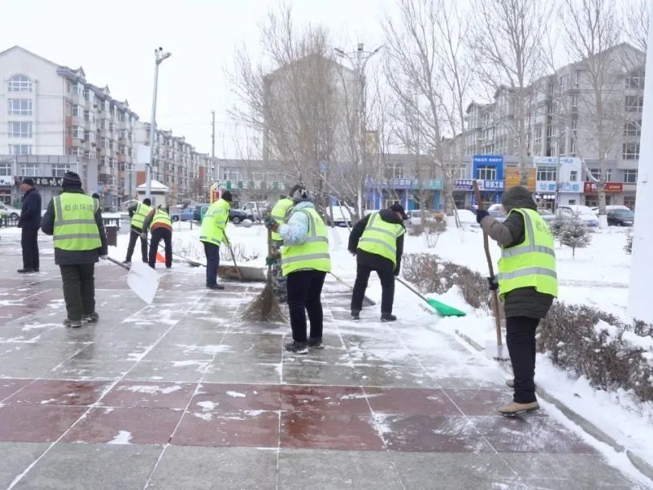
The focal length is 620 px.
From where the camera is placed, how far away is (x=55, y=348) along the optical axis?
19.0 feet

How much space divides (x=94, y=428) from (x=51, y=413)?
0.44 m

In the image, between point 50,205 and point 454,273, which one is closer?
point 50,205

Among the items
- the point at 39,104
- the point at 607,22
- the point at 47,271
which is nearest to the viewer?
the point at 47,271

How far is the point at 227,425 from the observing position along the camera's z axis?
395cm

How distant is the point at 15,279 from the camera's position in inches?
419

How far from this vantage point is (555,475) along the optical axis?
3.47 m

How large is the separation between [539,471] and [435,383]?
5.51ft

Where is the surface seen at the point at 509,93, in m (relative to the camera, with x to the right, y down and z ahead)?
(7.93, -6.60, 27.34)

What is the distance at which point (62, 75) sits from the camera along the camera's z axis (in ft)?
192

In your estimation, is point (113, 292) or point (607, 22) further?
point (607, 22)

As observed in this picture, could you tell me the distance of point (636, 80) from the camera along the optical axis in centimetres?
2994

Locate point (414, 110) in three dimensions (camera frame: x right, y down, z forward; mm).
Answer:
(3621, -5558, 25836)

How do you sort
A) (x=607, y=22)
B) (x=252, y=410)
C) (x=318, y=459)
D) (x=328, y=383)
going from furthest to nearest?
(x=607, y=22) → (x=328, y=383) → (x=252, y=410) → (x=318, y=459)

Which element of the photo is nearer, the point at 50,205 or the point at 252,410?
the point at 252,410

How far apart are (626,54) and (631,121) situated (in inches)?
123

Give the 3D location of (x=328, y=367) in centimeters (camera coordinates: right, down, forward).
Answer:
(2, 109, 547)

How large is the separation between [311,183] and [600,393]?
18.5m

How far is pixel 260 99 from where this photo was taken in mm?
24267

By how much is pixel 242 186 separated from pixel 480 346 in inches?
1021

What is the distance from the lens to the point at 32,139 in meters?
58.8

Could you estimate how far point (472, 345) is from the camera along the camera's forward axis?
6.52 meters

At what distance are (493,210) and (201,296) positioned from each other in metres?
25.9
